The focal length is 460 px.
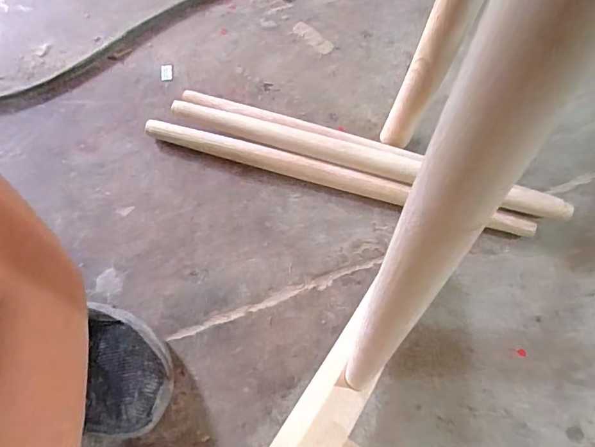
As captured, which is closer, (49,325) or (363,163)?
(49,325)

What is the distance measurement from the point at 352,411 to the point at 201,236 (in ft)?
0.77

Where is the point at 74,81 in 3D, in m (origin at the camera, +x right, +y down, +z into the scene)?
(-0.272, -0.173, 0.556)

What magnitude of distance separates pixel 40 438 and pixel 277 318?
0.25m

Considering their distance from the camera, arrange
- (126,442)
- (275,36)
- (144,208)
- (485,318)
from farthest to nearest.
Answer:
(275,36) → (144,208) → (485,318) → (126,442)

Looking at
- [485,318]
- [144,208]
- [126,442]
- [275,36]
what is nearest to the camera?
[126,442]

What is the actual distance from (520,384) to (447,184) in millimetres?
372

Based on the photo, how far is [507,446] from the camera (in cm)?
39.8

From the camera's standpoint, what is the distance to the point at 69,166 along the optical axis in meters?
0.51

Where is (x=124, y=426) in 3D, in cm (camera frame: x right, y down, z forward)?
(-14.3, 16.8, 37.6)

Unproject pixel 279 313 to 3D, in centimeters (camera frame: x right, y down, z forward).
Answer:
(-1.8, 8.7, 44.2)

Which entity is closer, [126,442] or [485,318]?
[126,442]

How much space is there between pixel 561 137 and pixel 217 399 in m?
0.46

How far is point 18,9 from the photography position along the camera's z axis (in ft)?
2.03

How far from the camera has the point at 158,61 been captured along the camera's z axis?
0.57 metres

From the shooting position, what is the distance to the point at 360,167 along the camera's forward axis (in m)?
0.47

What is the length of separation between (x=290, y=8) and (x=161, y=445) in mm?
527

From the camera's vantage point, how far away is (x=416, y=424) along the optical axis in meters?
0.41

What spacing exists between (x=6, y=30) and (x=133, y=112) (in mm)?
237

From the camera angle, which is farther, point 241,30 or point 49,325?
point 241,30

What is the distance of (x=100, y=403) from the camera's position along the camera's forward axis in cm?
37.4

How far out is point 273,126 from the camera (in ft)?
1.60

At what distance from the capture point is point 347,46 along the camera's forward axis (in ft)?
1.90
